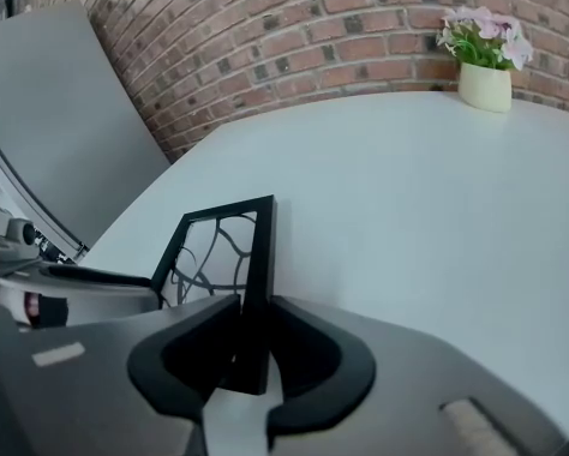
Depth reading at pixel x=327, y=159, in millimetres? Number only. 215
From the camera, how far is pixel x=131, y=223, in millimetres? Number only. 244
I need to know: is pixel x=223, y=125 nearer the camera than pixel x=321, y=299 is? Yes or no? no
